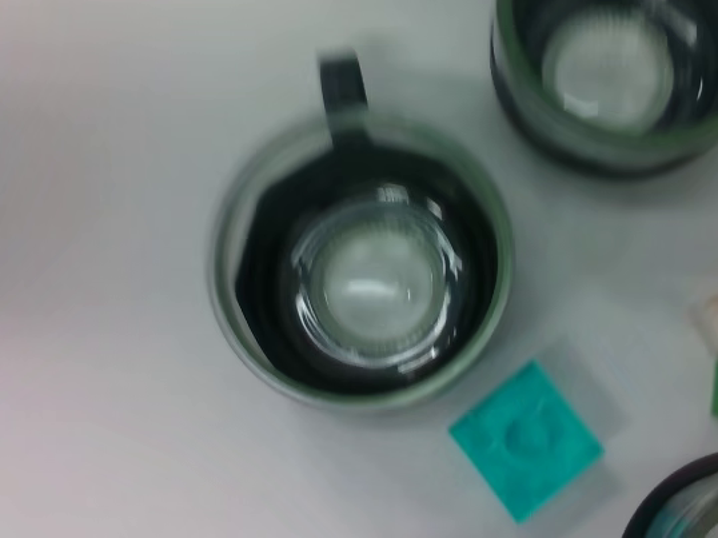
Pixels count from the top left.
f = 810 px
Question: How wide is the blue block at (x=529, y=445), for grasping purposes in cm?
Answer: 3.1

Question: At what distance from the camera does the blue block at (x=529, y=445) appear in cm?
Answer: 23.1

